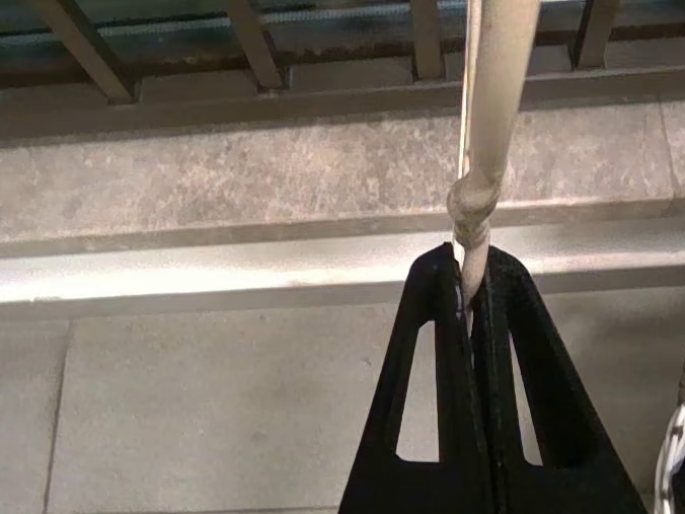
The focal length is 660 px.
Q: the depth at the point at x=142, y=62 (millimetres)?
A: In camera coordinates, the point at x=142, y=62 has a depth of 570 mm.
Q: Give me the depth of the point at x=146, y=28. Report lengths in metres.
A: The point at x=146, y=28 sits 0.552 m from the camera.
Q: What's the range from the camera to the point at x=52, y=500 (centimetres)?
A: The point at x=52, y=500 has a depth from the camera of 80.8 cm.
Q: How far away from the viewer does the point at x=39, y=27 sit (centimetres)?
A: The distance from the camera to the point at x=39, y=27 is 55.8 cm.
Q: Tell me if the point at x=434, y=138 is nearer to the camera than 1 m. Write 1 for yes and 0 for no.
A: 1
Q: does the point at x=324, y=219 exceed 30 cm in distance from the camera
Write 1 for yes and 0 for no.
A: 1
